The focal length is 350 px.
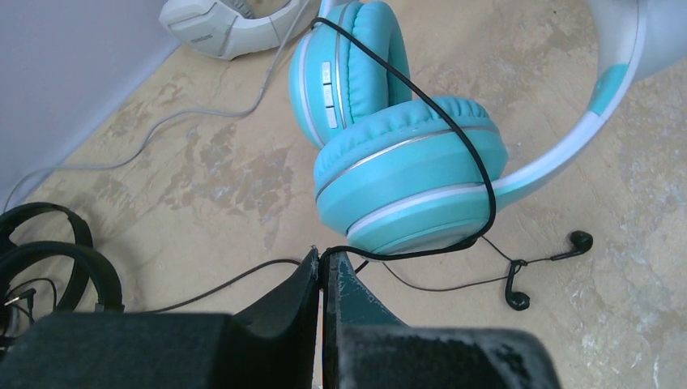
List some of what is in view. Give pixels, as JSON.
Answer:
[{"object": "thin black cord", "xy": [452, 124]}]

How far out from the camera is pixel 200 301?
0.363 metres

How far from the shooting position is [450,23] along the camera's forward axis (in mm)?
395

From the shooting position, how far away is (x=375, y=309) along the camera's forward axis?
0.289 ft

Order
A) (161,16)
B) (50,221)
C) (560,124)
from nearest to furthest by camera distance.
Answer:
(560,124)
(161,16)
(50,221)

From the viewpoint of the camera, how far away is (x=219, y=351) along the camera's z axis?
0.111ft

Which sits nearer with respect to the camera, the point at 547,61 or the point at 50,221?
the point at 547,61

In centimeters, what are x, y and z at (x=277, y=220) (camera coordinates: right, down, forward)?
(-7.6, 2.4, 37.0)

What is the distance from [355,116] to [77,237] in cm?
41.4

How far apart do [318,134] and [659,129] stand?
322mm

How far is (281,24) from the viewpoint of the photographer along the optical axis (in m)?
0.407

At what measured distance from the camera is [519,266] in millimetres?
296

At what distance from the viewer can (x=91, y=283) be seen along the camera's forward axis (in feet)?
1.332

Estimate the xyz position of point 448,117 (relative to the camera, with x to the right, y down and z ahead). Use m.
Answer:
(0.037, -0.030, 0.131)

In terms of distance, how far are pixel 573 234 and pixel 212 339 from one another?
12.86 inches

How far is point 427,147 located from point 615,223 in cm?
25.3

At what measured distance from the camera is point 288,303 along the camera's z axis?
0.090m

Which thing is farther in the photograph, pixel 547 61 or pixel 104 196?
pixel 104 196
